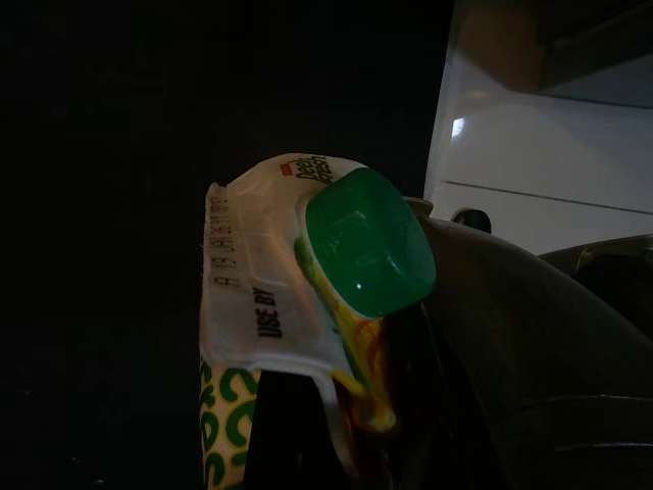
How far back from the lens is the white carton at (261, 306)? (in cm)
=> 6.5 centimeters.
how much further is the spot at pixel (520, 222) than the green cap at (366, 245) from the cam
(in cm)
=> 54.1 centimeters.
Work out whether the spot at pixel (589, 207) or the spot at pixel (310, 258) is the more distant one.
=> The spot at pixel (589, 207).
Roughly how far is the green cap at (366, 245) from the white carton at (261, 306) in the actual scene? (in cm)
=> 1.9 centimeters.
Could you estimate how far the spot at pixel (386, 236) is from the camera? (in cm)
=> 6.5 centimeters.
